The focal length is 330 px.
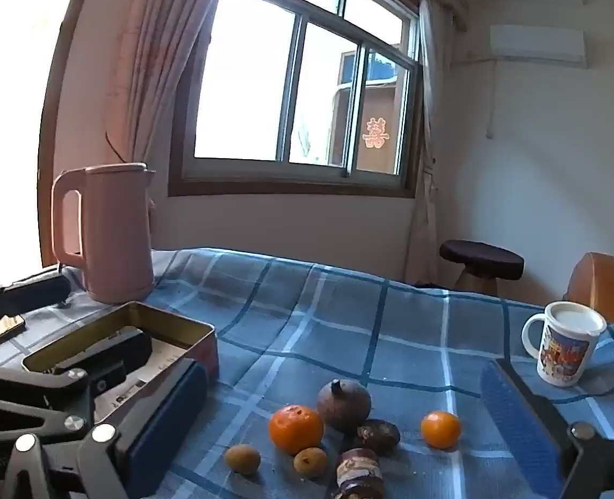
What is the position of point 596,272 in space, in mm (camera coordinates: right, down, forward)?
(1195, 77, 970)

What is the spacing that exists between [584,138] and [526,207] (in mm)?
743

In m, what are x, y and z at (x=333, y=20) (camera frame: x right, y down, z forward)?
(0.113, -1.326, 1.566)

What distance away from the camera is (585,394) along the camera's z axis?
0.283 meters

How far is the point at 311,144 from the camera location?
1.847 meters

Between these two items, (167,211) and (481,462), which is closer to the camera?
(481,462)

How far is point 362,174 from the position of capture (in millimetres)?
2139

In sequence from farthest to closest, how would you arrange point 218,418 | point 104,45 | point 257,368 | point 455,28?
point 455,28, point 104,45, point 257,368, point 218,418

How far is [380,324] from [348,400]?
223 millimetres

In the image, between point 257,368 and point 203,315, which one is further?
point 203,315

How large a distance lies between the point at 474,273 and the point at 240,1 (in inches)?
84.36

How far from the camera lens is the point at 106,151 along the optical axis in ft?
3.339

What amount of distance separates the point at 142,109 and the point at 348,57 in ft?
4.592

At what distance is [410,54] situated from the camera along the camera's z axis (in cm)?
221.1

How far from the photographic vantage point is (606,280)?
35.89 inches

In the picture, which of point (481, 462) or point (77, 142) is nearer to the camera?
point (481, 462)

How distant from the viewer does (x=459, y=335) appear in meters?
0.445

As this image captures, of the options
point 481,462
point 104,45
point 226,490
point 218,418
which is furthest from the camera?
point 104,45

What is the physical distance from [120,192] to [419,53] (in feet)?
8.266

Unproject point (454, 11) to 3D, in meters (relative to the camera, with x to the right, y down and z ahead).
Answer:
(1.145, -2.019, 1.999)

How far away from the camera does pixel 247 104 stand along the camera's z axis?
1487 millimetres

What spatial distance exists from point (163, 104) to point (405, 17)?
2167 mm

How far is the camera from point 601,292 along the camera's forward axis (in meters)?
0.887
